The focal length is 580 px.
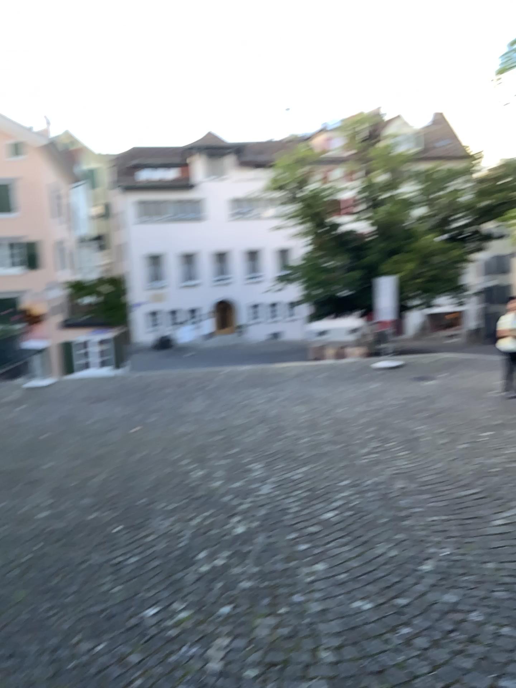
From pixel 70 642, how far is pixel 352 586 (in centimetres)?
130

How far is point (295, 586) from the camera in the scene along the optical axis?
110 inches

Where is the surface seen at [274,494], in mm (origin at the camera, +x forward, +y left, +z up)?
(4348, -131, -1194)

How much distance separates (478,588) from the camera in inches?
105

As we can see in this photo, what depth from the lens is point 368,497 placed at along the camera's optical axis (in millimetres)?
4129

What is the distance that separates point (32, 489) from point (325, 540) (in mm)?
2774

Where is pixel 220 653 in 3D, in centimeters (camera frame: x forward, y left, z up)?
(227, 14, -125)

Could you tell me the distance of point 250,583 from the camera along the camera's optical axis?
2.86 meters

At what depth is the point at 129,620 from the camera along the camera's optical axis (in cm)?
260

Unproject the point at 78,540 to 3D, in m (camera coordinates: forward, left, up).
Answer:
(3.65, 1.13, -1.29)

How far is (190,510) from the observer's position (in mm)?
4078

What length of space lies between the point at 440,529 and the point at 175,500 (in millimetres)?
1947

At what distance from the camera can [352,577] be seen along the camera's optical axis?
112 inches

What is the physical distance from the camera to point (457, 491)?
4117mm

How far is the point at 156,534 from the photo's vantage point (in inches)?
144
